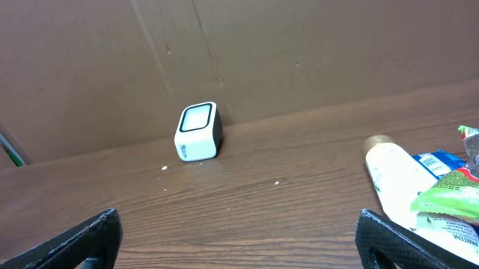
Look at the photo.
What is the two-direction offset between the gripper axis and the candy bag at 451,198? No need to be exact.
Right: 19 cm, down: 7 cm.
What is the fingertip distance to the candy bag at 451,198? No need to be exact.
23 cm.
